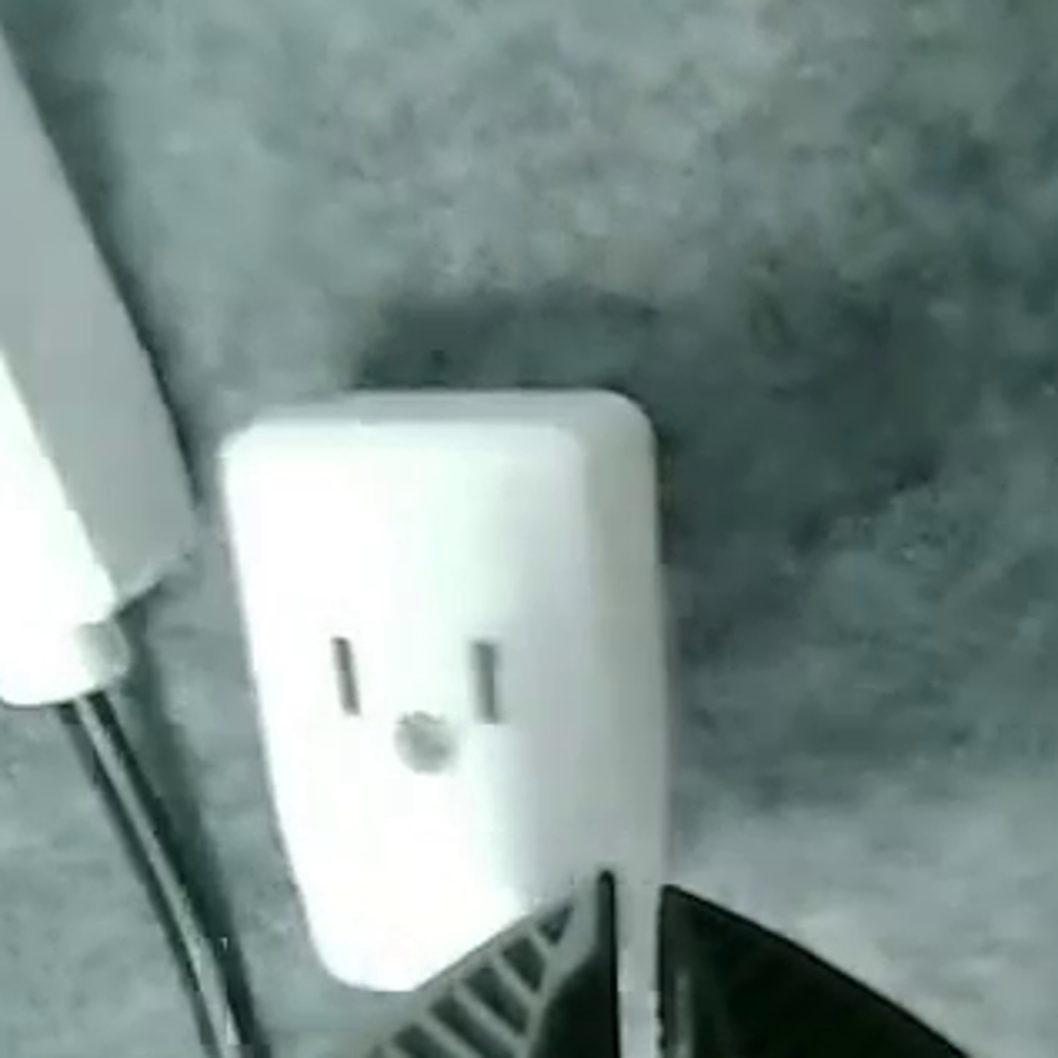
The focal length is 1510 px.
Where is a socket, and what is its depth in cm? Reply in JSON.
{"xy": [448, 672], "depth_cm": 13.8}
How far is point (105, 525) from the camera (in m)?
0.153
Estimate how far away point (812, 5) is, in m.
0.132
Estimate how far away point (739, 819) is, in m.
0.162
